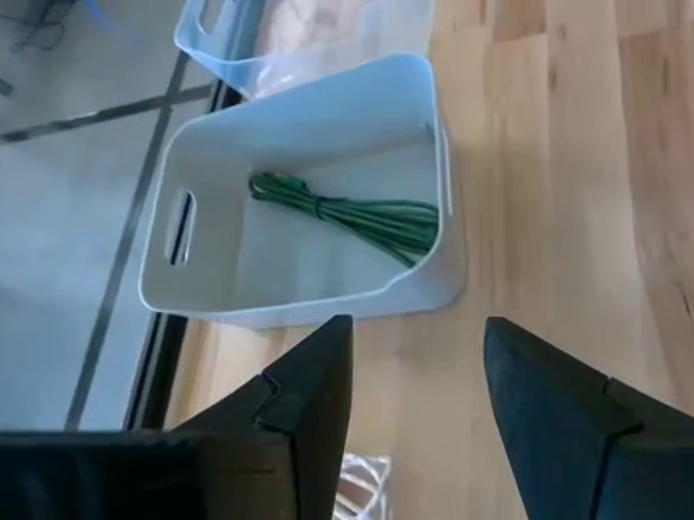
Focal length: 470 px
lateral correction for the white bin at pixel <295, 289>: Left
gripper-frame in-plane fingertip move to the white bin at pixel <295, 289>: Left by 75 millimeters, down by 77 millimeters
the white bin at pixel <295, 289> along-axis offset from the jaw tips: 216 millimeters
